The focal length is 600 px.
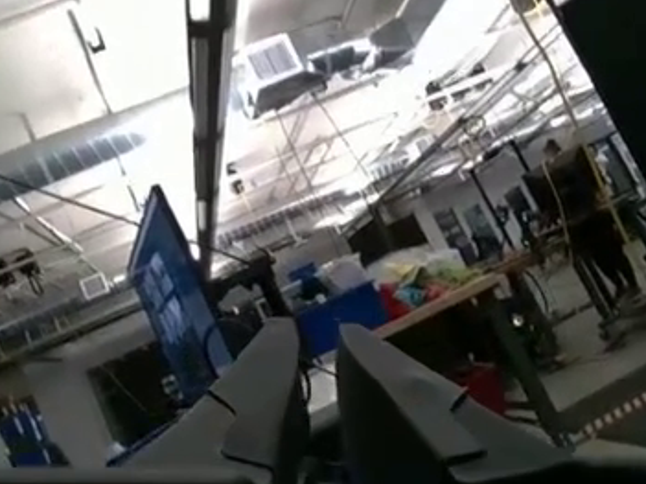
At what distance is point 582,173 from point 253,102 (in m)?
3.035

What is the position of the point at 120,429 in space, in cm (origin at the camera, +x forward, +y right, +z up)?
(515.1, -181.3, -168.0)

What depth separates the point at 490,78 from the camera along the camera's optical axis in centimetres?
536.0

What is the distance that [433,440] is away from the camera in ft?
0.217

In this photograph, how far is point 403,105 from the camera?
207.99 inches

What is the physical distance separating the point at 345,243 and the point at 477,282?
2415mm

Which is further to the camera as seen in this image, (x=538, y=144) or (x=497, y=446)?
(x=538, y=144)

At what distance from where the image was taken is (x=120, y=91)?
361.1cm

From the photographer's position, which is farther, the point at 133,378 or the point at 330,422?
the point at 133,378

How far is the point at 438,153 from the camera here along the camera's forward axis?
223.52 inches

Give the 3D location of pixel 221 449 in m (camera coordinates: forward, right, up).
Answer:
(0.060, -0.010, -0.021)

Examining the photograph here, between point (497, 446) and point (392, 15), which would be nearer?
point (497, 446)

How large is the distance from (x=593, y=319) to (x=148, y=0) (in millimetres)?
4622

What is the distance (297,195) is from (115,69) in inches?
89.79

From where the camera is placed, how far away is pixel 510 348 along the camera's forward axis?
3.071 metres

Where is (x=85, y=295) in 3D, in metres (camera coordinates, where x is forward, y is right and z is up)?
(5.261, -2.178, -0.491)

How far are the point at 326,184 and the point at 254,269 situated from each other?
3.743m

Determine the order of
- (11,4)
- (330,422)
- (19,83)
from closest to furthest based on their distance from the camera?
(330,422)
(11,4)
(19,83)

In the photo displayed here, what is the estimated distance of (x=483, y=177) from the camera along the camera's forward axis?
5.742 m

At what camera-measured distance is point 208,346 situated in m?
1.221

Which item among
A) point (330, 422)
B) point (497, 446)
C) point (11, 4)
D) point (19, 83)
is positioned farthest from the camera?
point (19, 83)

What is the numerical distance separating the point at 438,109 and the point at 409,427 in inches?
223.94

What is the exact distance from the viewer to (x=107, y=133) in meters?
3.745
